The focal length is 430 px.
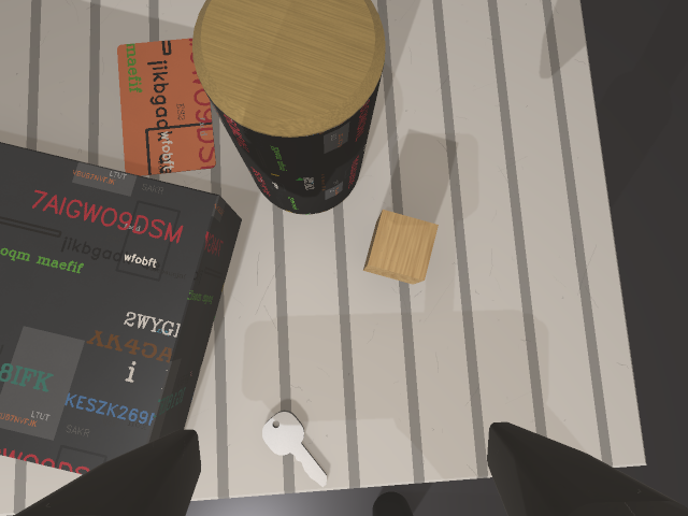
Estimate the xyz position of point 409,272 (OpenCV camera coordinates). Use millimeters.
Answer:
(34, 8, 227)

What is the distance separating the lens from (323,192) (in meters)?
0.22

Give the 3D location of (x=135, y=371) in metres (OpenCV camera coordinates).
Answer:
(-0.093, 0.051, 0.192)

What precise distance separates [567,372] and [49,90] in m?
0.36

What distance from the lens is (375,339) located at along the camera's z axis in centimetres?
25.2

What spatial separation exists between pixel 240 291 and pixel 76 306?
0.08 meters

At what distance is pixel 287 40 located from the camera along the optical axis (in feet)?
0.47

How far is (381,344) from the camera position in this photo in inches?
9.92

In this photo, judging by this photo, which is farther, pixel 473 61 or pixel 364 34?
pixel 473 61

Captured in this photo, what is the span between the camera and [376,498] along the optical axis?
1.02 m

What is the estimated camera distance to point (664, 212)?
1.14m

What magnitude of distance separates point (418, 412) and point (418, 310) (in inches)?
2.30

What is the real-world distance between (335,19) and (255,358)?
0.18 metres

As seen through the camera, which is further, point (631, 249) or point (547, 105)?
point (631, 249)

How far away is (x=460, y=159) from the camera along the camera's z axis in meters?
0.27

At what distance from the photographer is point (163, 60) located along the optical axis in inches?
10.59

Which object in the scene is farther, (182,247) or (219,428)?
(219,428)
